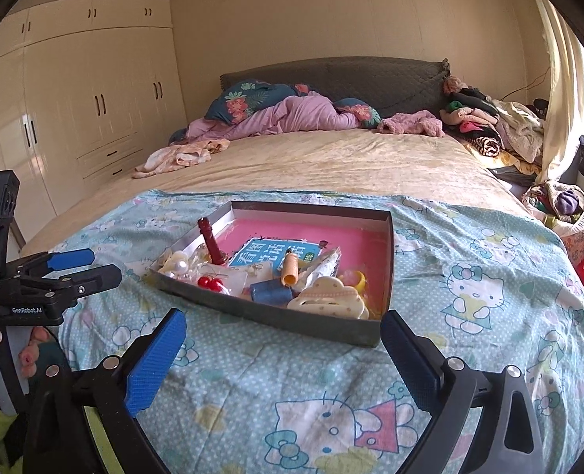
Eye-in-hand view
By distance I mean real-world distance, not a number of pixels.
Operator: Quick check: how far is point (365, 273) from point (318, 310)?
Robot: approx 11.1 cm
Operator: Quick check: how far is point (347, 224) from point (470, 119)?
Robot: approx 146.0 cm
Operator: Quick check: how far is point (252, 85) from point (197, 108)?
Robot: approx 148.5 cm
Operator: Give me the range from the camera to point (197, 108).
Robot: 251.3 cm or so.
